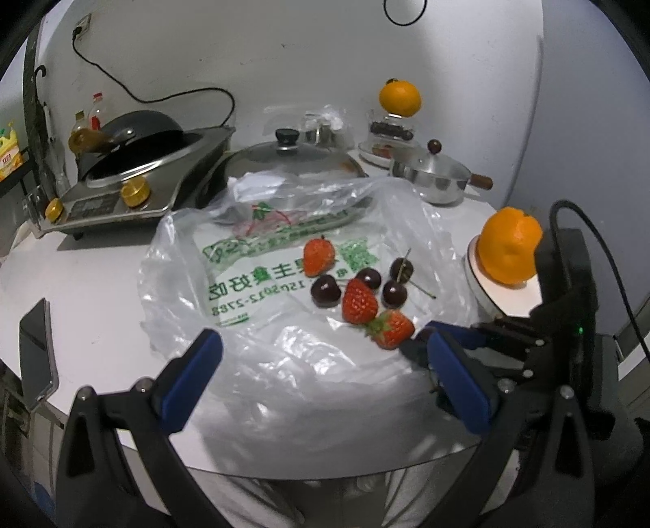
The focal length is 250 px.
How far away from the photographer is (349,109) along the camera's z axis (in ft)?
1.91

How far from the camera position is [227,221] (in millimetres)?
259

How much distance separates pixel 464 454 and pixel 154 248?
293mm

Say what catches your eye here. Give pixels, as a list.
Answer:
- clear box (392, 130)
- phone (35, 349)

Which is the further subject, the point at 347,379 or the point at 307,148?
the point at 307,148

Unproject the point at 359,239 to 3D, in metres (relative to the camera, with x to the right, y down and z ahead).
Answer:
(0.045, -0.029, 0.315)

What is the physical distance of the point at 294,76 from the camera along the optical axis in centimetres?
51.2

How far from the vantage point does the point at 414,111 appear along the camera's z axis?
1.500 ft

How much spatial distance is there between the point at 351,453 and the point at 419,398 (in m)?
0.07

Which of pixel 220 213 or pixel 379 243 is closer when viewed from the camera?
pixel 220 213

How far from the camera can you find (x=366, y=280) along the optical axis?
0.24 m

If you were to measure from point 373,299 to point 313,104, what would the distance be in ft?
1.91

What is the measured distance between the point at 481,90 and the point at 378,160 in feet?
1.53

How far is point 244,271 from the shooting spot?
0.881ft

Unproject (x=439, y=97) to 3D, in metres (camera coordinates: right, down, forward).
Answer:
(0.335, -0.480, 0.547)

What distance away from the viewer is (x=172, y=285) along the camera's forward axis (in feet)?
0.51

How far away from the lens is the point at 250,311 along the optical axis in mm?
229

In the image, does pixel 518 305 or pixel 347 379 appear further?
pixel 518 305
